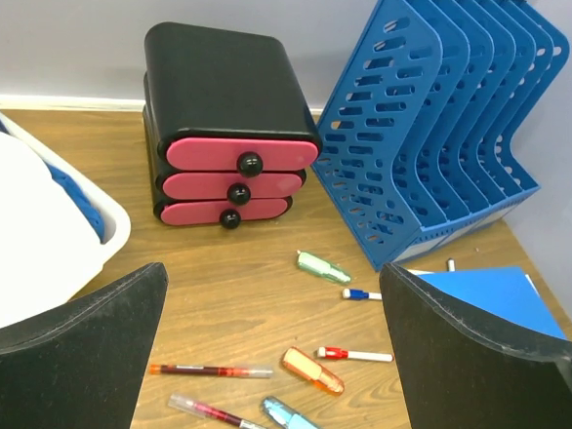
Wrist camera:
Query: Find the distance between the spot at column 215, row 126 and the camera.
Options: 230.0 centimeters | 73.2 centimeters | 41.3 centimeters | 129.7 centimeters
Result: 41.3 centimeters
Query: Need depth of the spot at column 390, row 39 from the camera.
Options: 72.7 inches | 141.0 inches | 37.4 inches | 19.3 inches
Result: 19.3 inches
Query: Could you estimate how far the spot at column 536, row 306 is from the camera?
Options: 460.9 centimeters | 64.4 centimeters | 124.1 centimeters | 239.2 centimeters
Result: 64.4 centimeters
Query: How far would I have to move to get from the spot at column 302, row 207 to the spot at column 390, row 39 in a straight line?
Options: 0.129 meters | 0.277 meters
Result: 0.277 meters
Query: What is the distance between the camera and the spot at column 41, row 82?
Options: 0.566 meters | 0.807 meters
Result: 0.566 meters
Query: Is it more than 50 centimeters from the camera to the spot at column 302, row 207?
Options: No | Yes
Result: Yes
